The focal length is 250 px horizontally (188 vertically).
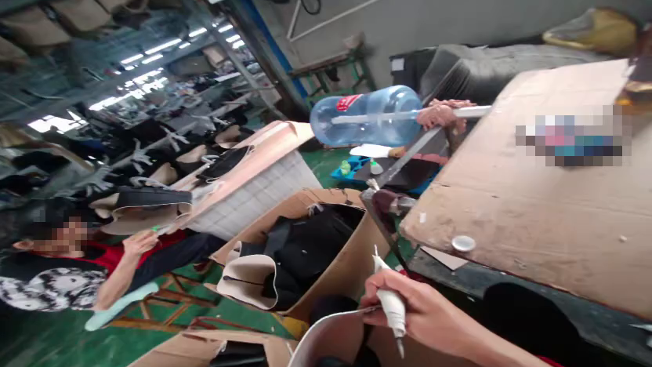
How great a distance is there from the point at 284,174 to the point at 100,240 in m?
1.261

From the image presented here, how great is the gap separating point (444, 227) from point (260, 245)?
2.941ft

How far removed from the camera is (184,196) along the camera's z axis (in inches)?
44.16

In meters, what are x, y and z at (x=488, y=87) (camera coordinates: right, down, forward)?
(0.560, -0.435, 0.871)

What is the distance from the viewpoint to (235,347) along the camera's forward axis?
0.639 metres

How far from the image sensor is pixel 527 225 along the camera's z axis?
368 mm

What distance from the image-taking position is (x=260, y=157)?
1.287 meters

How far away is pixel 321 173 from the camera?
1.899 m

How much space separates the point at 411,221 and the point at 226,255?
0.964 metres

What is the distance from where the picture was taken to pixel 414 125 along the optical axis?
840 millimetres

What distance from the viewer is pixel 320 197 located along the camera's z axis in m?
1.191

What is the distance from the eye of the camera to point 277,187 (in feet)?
4.192

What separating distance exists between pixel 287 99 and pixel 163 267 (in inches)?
86.07

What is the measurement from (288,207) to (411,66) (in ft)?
4.607

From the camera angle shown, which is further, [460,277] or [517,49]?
[517,49]

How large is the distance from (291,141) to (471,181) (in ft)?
3.319

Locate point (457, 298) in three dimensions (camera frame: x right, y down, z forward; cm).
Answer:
(44.4, 51.4, 78.8)

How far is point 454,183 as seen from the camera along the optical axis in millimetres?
484

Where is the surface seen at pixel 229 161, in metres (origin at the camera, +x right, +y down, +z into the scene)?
(-0.533, -0.161, 1.376)

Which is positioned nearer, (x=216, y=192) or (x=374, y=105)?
(x=374, y=105)

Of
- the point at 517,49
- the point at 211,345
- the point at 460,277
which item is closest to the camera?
the point at 211,345

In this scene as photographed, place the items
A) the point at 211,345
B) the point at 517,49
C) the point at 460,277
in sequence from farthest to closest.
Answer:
the point at 517,49 > the point at 460,277 > the point at 211,345

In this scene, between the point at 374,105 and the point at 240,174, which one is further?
the point at 240,174
